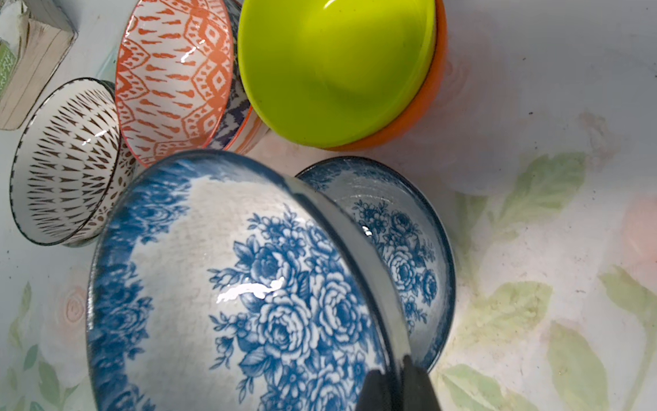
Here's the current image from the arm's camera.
Give the range difference of the spot at pixel column 583, row 346 relative to the spot at pixel column 292, row 287.
A. 7.8cm B. 15.1cm C. 4.1cm

C.

The spot at pixel column 296, row 306 and the spot at pixel column 452, row 128: which one is nearer to the camera?
A. the spot at pixel column 296, row 306 B. the spot at pixel column 452, row 128

A.

how far is the spot at pixel column 583, row 346 from the spot at pixel column 129, row 246 in real life
A. 21.2cm B. 8.5cm C. 13.4cm

A.

Is the spot at pixel column 129, row 246 nearer to the camera than the spot at pixel column 498, row 330, or the other way round?
A. the spot at pixel column 498, row 330 B. the spot at pixel column 129, row 246

B.

how far is it the spot at pixel column 296, row 306 to the spot at pixel column 292, row 287

0.7cm

Could you tell me how far apart the spot at pixel column 452, row 128 and the spot at pixel column 386, row 36 really are?
A. 1.0cm B. 6.7cm C. 1.9cm D. 3.6cm

B.

What's the range from the camera to the spot at pixel column 386, row 36?
A. 20.9cm B. 42.4cm C. 10.3cm

A.

